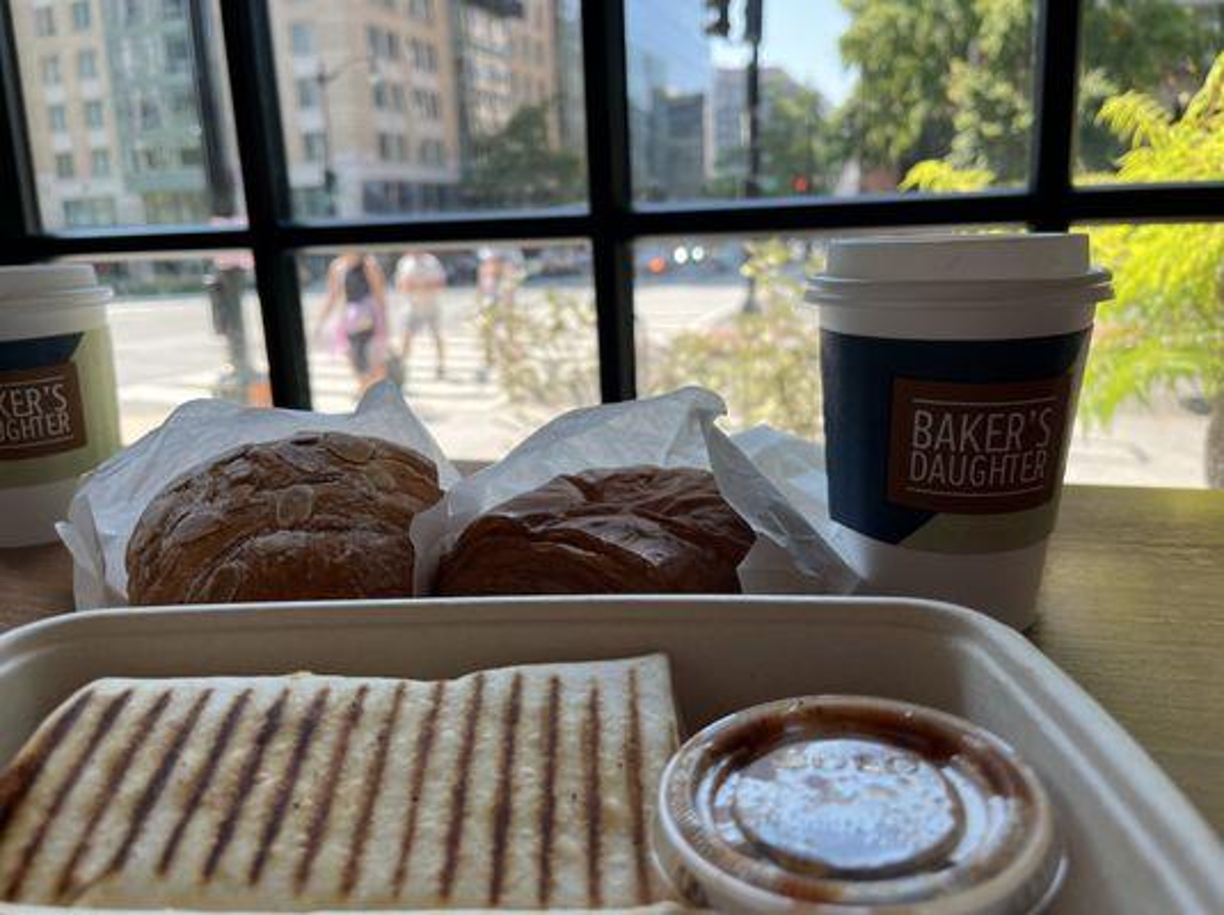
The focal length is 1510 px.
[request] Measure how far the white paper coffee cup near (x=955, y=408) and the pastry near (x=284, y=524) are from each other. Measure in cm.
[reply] Around 20.8 centimetres, point to point.
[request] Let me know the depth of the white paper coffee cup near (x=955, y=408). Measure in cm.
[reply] Maybe 42.9 centimetres.
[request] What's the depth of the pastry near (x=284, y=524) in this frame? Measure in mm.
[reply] 473 millimetres, roughly.
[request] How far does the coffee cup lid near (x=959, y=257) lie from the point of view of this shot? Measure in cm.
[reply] Somewhere near 42.8 centimetres.
